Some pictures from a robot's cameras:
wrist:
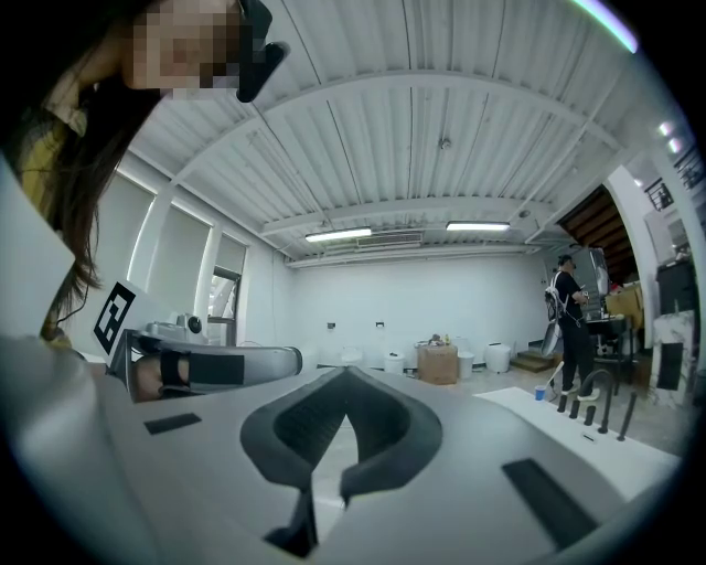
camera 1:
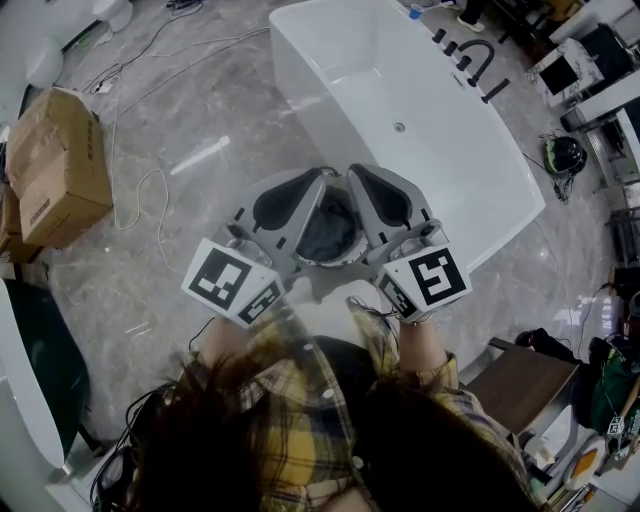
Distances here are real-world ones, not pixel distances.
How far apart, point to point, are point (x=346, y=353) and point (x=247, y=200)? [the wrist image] About 3.22m
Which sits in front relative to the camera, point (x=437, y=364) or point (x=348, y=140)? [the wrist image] Point (x=348, y=140)
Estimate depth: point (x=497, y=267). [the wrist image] About 3.13m
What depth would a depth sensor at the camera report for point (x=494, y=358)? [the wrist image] About 2.48m
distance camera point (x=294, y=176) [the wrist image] About 1.84m
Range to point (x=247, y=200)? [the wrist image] About 2.16m
